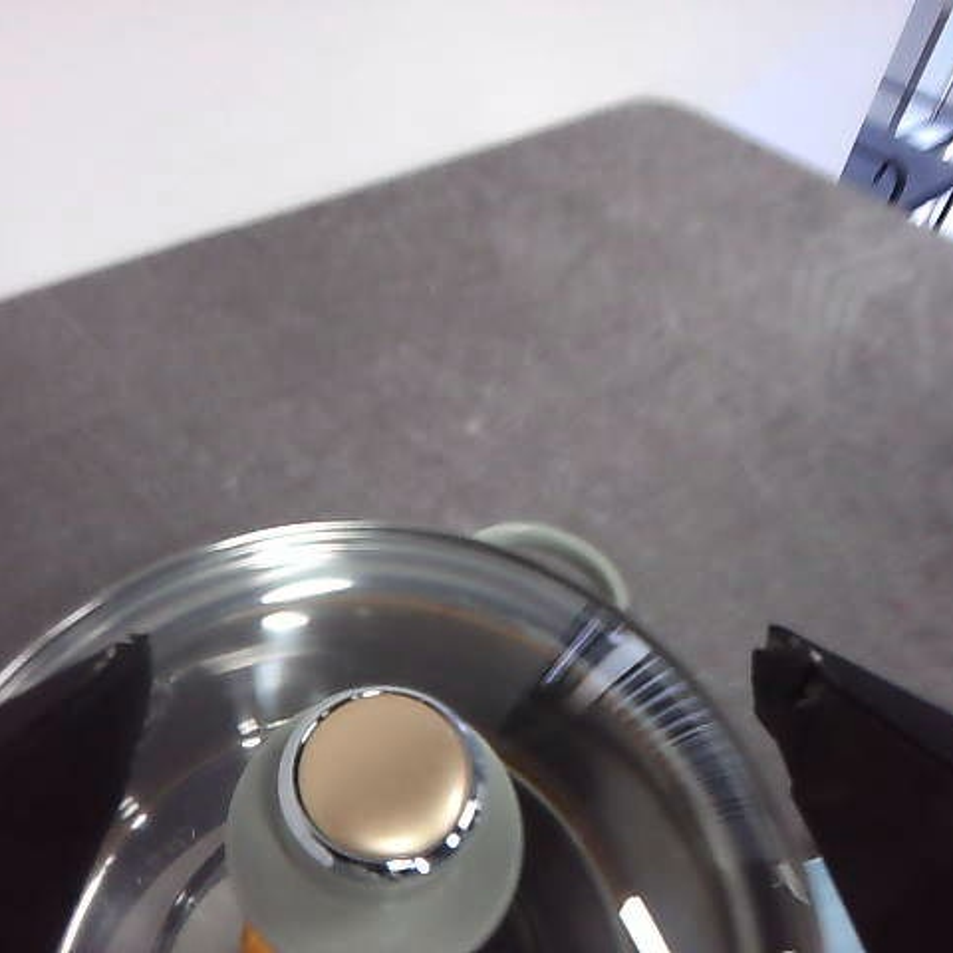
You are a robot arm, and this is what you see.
forward end effector travel left to the lid at (652, 848): 0.13 m
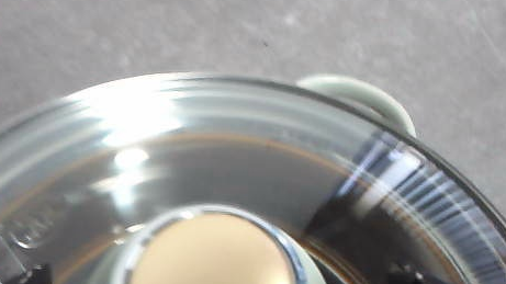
forward end effector travel left to the lid at (60, 186): 0.08 m
